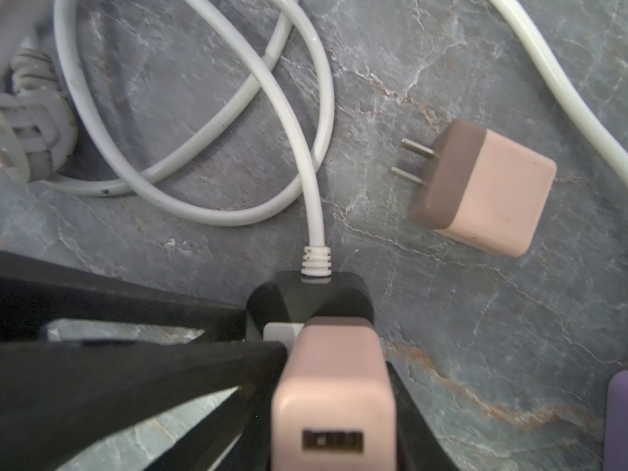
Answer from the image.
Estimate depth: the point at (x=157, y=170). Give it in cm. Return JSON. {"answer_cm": 13.3}
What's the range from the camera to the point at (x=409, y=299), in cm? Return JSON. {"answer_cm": 12.6}
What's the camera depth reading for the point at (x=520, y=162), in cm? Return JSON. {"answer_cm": 9.7}
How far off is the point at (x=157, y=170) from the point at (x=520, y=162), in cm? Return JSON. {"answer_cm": 16.0}
